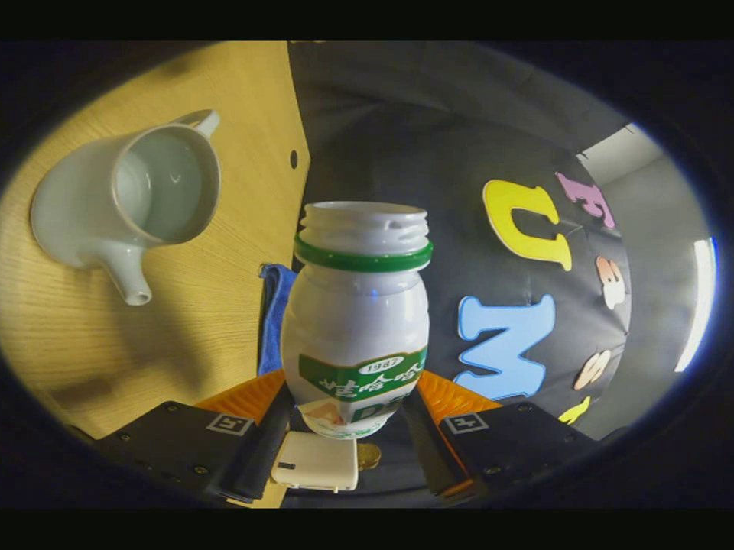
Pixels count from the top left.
[request] hey which is further back, the point at <329, 166> or the point at <241, 372>
[reply] the point at <329, 166>
[request] hey which is further back, the point at <198, 296> or the point at <474, 166>
[reply] the point at <474, 166>
[request] What's the distance from my viewpoint to the point at <362, 110>? A rough figure will do. Spell it out.
[reply] forty-four centimetres
[request] does the point at <395, 443> sit further than 80 centimetres away from the lens
[reply] nope
